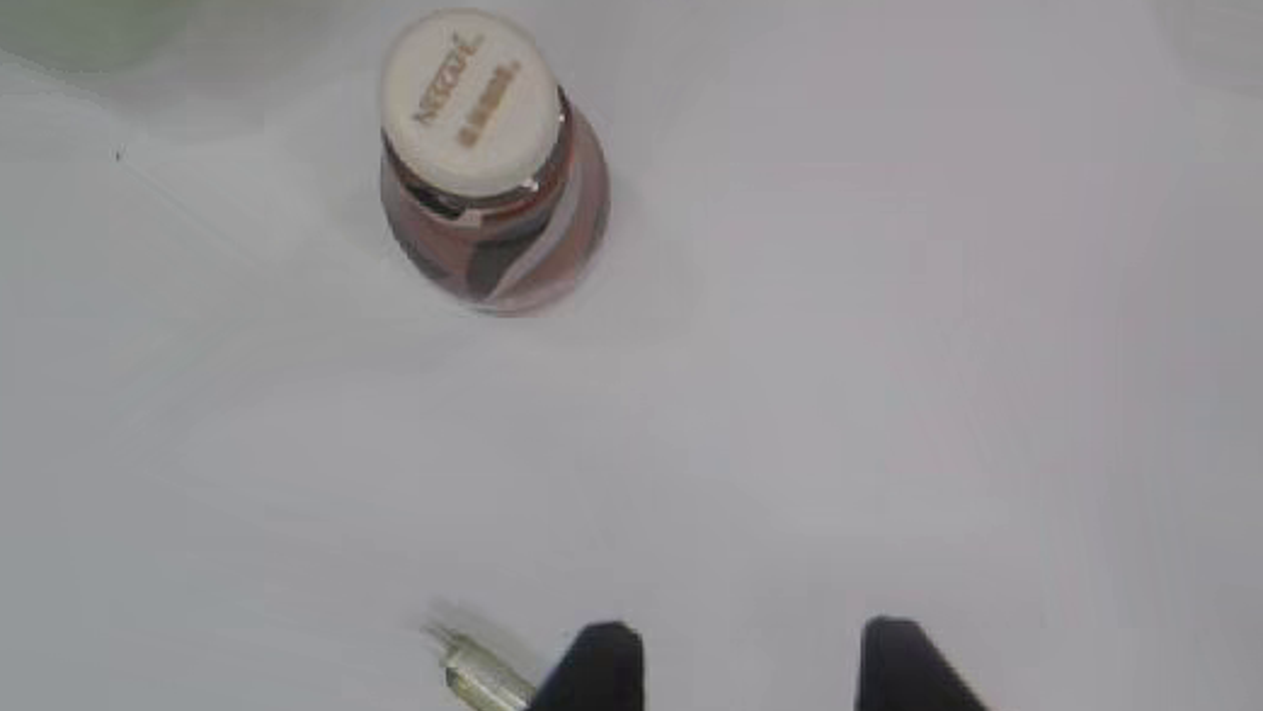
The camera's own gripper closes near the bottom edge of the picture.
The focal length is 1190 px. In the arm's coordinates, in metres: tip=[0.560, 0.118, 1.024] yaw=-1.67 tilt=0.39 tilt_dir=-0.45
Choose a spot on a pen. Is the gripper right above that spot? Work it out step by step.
Pen: pixel (478, 678)
Spot straight below the gripper: (624, 494)
Gap right in the image ≈ -0.044 m
Gap up in the image ≈ -0.055 m
Image right, in the arm's axes = (cos(yaw), sin(yaw)) = (cos(-1.67), sin(-1.67)) = (-0.099, -0.995)
Image up, in the arm's axes = (-sin(yaw), cos(yaw)) = (0.995, -0.099)
Move = gap right × image right + gap up × image up = -0.044 × (-0.099, -0.995) + (-0.055) × (0.995, -0.099) = (-0.050, 0.049) m
New position = tip + move = (0.560, 0.118) + (-0.050, 0.049) = (0.510, 0.167) m
Length of the move = √((-0.050)² + 0.049²) = 0.070 m
Lined up (within 0.02 m)? 0.070 ≥ 0.02, so no
